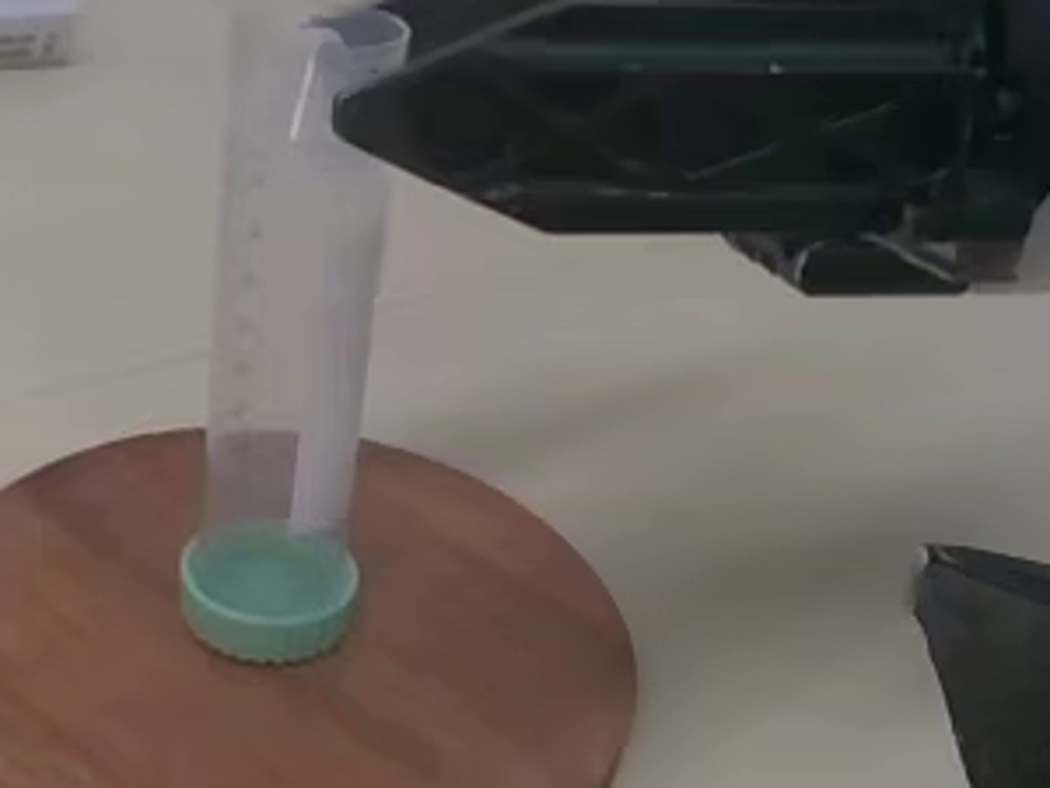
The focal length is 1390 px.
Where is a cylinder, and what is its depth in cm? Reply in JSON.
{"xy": [271, 572], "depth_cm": 25.7}
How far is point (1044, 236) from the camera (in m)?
0.195
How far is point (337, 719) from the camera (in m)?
0.247
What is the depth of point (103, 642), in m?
0.259
